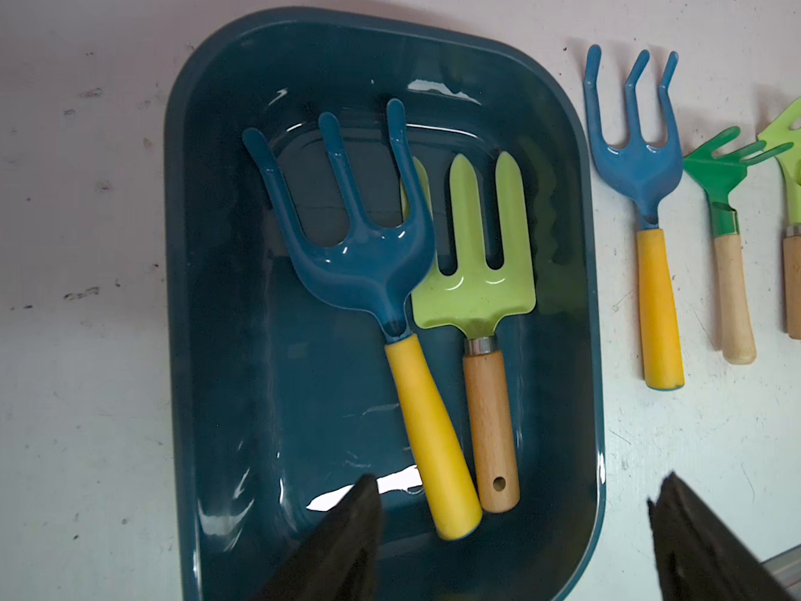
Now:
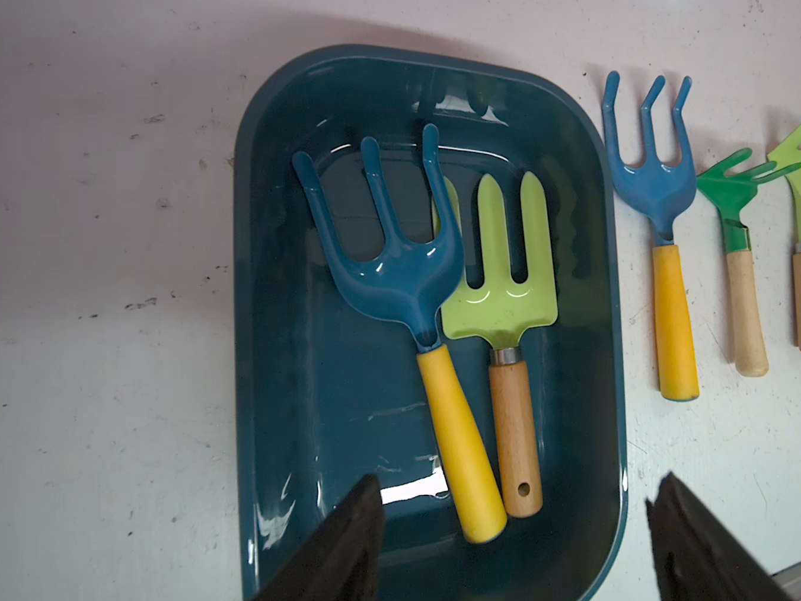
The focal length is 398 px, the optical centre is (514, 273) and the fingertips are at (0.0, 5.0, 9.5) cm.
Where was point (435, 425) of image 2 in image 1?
[405, 418]
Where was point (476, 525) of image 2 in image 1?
[450, 521]
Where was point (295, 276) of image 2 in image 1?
[251, 263]
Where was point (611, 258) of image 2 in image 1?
[588, 243]
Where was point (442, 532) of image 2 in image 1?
[414, 529]
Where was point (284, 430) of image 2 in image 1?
[239, 426]
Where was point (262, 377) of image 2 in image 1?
[206, 372]
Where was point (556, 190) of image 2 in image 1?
[534, 171]
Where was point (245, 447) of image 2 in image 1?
[184, 446]
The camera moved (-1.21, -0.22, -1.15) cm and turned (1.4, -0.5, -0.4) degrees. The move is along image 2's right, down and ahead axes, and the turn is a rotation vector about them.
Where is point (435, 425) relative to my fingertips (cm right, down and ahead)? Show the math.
Match in image 1: (405, 418)
Lens distortion: small
Without the rotation = (405, 418) rotated by (-1.4, 0.5, 0.4) degrees = (407, 428)
Shift in x = 407 - 435 = -28 px
Pixels from centre = 407 - 514 = -107 px
Depth = (focal length * move right - pixels from centre * move ahead) / shift = (398 * (-1.21) - (-107) * (-1.15)) / (-28) = (-481.58 - 123.05) / (-28) = -604.63 / (-28) = 21.6 cm
Right of the camera: about -4.3 cm
Down from the camera: about 7.7 cm
Offset = (right, down, depth) - fingertips = (-4.3, 7.7, 21.6) - (0.0, 5.0, 9.5) = (-4.3, 2.7, 12.1) cm
Between the fingers? no
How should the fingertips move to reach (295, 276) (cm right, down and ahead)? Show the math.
Match in image 1: (251, 263)
Lens distortion: small
Without the rotation = (251, 263) rotated by (-1.4, 0.5, 0.4) degrees = (256, 271)
Shift in x = 256 - 295 = -39 px
Pixels from centre = 256 - 514 = -258 px
Depth = (focal length * move right - pixels from centre * move ahead) / shift = (398 * (-1.21) - (-258) * (-1.15)) / (-39) = (-481.58 - 296.7) / (-39) = -778.28 / (-39) = 20.0 cm
Right of the camera = (x - centre x) * depth / focal length = (295 - 514) * 20.0 / 398 = -11.0 cm
Down from the camera = (y - centre y) * depth / focal length = (276 - 273) * 20.0 / 398 = 0.2 cm
Offset = (right, down, depth) - fingertips = (-11.0, 0.2, 20.0) - (0.0, 5.0, 9.5) = (-11.0, -4.8, 10.5) cm
Between the fingers? no
